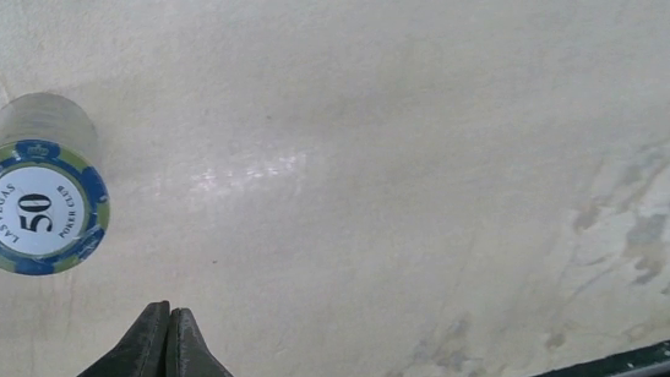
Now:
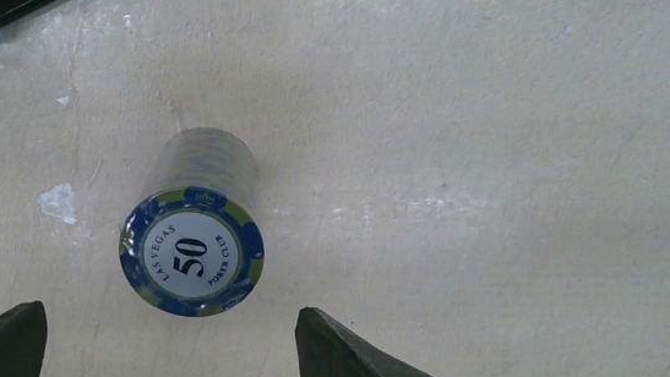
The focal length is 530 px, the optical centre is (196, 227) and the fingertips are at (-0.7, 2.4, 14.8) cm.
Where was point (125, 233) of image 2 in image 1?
out of view
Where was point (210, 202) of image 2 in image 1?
[43, 153]
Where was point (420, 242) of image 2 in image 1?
[259, 174]
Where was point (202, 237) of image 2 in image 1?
[43, 191]
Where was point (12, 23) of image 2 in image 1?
out of view
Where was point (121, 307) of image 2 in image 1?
out of view
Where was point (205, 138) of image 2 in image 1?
[34, 102]
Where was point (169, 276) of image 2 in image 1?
[19, 236]
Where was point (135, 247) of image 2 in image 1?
out of view
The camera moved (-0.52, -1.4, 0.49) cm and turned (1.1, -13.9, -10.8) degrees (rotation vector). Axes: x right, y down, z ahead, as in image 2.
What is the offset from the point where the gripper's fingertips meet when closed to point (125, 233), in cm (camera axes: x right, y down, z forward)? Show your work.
Same point in image 1: out of view, so can't triangulate
Depth ≈ 14.4 cm
Right of the camera = (x - centre x) · depth / focal length = (125 - 196) · 14.4 / 530 = -1.9 cm
Down from the camera = (y - centre y) · depth / focal length = (233 - 227) · 14.4 / 530 = 0.2 cm
From the fingertips = (right, down, depth) - fingertips = (-1.9, 0.2, 14.4) - (-0.7, 2.4, 14.8) = (-1.2, -2.2, -0.4) cm
Would closing now pinch that exact spot? no
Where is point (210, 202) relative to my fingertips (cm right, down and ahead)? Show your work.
Same point in image 1: (43, 153)
Lens distortion: small
Corrected for the turn = (43, 153) rotated by (-1.1, 13.9, 10.8) degrees = (190, 151)
Parallax in y = 151 - 202 = -51 px
Pixels from centre = 151 - 227 = -76 px
Depth = (focal length · move down - pixels from centre · move ahead) / parallax = (530 · (-1.4) - (-76) · 0.49) / (-51) = (-742 - (-37.24)) / (-51) = -704.76 / (-51) = 13.8 cm
Right of the camera = (x - centre x) · depth / focal length = (210 - 196) · 13.8 / 530 = 0.4 cm
Down from the camera = (y - centre y) · depth / focal length = (202 - 227) · 13.8 / 530 = -0.7 cm
From the fingertips = (right, down, depth) - fingertips = (0.4, -0.7, 13.8) - (-0.7, 2.4, 14.8) = (1.1, -3.1, -1.0) cm
Would closing now pinch that exact spot? no
